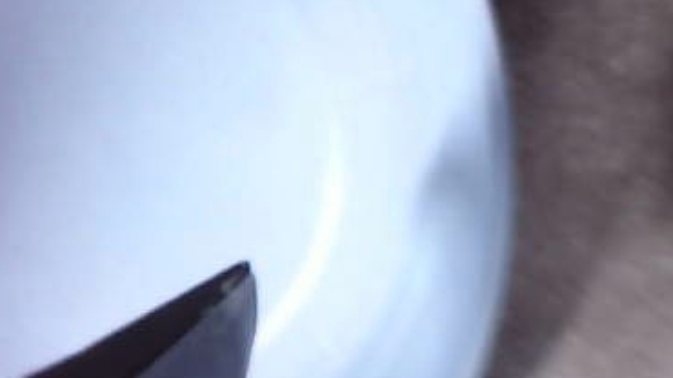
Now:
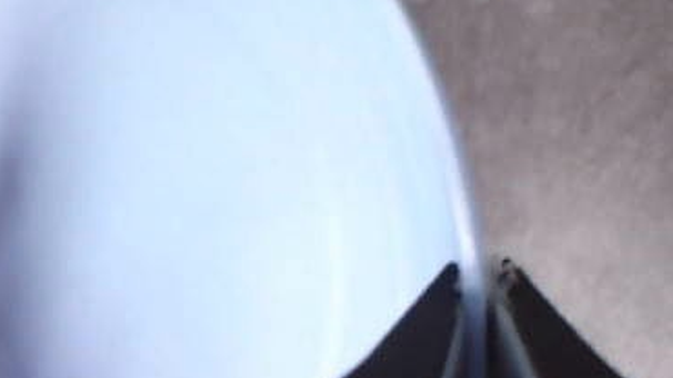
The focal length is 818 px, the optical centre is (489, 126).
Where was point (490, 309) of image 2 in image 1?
on the gripper
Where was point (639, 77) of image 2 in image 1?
out of view
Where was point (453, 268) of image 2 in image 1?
on the gripper
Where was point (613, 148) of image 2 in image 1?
out of view
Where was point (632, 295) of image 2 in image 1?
out of view
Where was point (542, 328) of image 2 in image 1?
on the gripper
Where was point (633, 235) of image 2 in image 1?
out of view
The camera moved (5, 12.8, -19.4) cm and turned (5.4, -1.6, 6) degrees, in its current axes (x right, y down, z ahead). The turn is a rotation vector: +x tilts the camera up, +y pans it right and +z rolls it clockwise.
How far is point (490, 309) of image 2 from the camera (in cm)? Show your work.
In image 1: it moves with the camera, so can't triangulate
Depth ~ 11.4 cm
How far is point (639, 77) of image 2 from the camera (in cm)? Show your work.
In image 1: out of view, so can't triangulate
Depth ~ 32.1 cm
